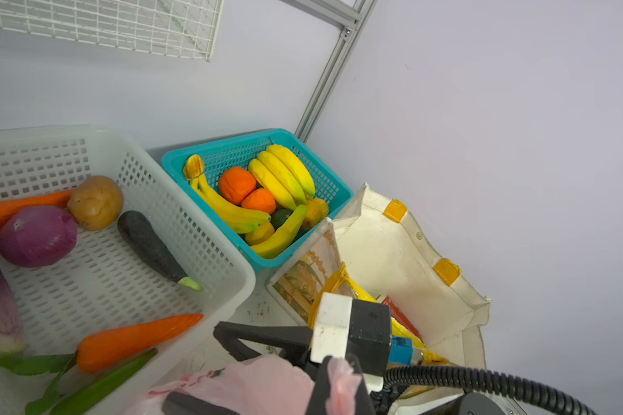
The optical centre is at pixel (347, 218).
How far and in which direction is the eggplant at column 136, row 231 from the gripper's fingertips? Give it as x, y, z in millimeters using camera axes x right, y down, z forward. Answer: (-308, -30, 319)
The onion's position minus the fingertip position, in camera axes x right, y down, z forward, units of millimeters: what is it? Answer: (-365, -25, 234)
